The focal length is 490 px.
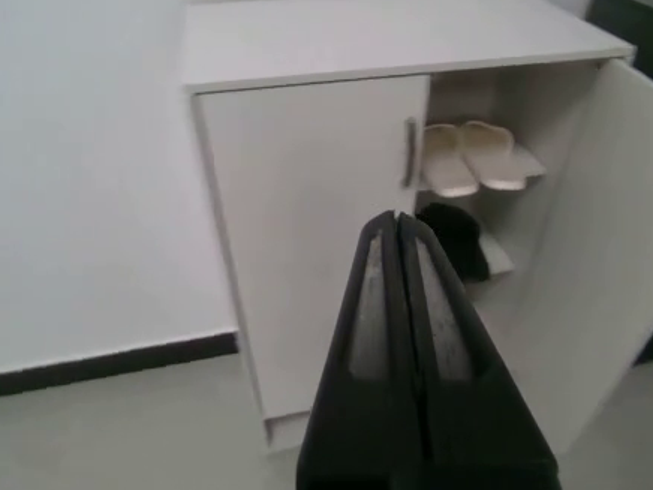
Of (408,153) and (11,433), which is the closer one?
(408,153)

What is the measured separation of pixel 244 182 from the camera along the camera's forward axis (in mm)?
591

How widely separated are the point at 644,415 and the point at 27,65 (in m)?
1.454

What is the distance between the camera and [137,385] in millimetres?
1216

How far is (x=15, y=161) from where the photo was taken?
2.799 ft

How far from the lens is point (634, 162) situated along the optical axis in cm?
65.7

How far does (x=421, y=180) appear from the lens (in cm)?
77.7

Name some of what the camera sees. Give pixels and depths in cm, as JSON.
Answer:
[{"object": "door", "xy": [628, 231], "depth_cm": 68.5}]

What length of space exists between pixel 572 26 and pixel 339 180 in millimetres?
387

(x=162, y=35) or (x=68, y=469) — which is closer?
(x=162, y=35)

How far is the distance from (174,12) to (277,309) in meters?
0.470

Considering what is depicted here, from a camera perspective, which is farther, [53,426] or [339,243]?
[53,426]

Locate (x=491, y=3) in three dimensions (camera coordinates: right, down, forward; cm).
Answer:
(25.2, -36.6, 73.2)

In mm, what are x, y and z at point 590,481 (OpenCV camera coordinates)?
(583, 522, 1035)

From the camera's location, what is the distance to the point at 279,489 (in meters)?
1.031

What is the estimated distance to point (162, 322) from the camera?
1.170m

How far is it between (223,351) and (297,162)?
2.610ft

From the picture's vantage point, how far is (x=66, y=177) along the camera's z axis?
88.8 cm
